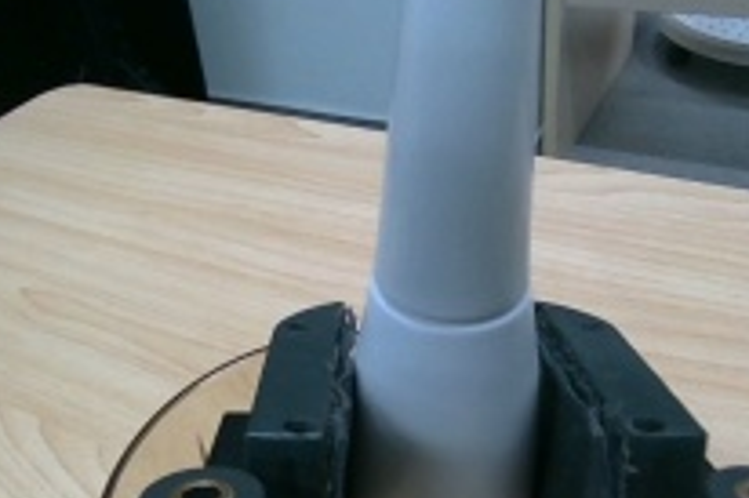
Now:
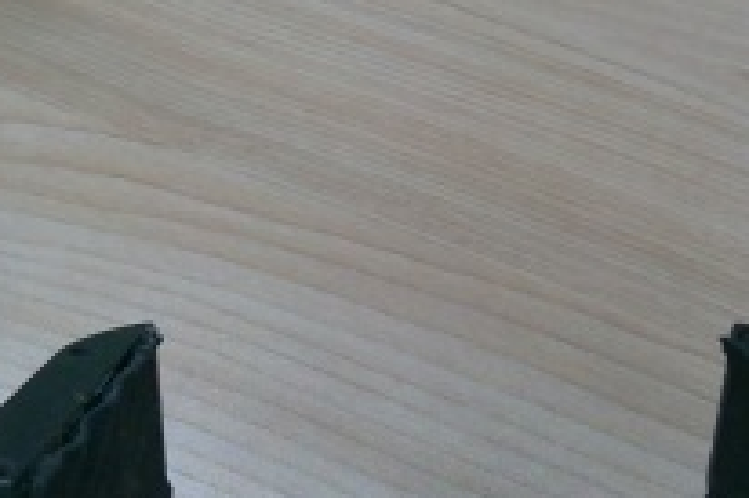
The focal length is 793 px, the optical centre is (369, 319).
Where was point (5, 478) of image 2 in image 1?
on the gripper
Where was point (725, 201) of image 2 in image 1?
out of view
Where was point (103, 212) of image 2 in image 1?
out of view
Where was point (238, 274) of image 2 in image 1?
out of view
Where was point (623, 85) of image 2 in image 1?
out of view
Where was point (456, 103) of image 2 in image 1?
out of view
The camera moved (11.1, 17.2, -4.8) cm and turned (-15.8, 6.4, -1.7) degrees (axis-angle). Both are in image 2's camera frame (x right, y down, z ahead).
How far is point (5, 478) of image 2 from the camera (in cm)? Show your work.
In image 1: it moves with the camera, so can't triangulate
Depth by eye ~ 6.5 cm
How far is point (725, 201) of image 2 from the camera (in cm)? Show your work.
In image 1: out of view, so can't triangulate
Depth by eye ~ 19.4 cm
